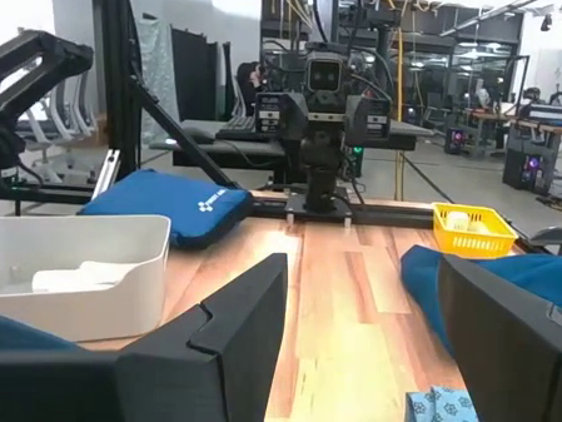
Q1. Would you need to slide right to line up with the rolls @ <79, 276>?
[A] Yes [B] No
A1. [B]

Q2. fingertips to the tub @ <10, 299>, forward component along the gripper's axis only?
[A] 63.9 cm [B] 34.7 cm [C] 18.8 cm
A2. [C]

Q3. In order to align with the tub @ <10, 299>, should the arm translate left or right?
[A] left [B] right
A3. [A]

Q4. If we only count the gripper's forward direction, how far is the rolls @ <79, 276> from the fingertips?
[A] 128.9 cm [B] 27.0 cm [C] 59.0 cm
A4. [B]

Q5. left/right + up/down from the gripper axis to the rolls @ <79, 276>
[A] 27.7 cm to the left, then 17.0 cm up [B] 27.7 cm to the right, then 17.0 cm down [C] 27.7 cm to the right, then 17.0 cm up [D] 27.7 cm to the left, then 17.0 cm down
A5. [D]

